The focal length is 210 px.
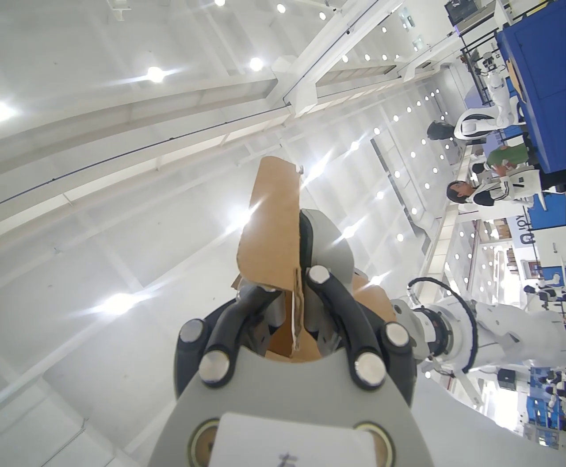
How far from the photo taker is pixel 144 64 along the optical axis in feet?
10.792

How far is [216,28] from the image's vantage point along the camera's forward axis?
396.7cm

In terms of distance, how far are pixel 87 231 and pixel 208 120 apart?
2817 mm

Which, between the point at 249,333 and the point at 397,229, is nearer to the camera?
the point at 249,333

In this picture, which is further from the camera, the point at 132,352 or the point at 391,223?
the point at 391,223

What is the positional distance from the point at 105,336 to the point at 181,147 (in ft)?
10.648

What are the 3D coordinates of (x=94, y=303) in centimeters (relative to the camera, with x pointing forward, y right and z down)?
(294.8, -301.2, 126.0)

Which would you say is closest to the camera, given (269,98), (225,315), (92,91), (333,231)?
(225,315)

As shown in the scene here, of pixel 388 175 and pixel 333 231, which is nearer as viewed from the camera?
pixel 333 231

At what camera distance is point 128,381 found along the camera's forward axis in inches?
117.78

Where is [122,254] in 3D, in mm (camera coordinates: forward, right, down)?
(3221, -2732, 532)

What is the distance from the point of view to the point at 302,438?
0.044 m

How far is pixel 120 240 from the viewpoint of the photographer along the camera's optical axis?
3236 mm

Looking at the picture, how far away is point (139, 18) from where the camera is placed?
10.555 ft

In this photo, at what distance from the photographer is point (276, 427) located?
46mm

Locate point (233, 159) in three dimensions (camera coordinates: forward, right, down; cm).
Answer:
(428.9, -118.0, -125.4)

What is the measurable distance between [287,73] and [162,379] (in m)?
6.278

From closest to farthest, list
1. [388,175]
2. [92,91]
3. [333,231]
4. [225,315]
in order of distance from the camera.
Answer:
[225,315] → [333,231] → [92,91] → [388,175]

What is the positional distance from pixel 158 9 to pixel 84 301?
16.526 feet

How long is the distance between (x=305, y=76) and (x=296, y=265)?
17.559 ft

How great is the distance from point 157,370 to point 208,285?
1559 millimetres

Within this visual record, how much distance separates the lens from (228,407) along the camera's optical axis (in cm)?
5.1

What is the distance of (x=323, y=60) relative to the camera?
4249 mm
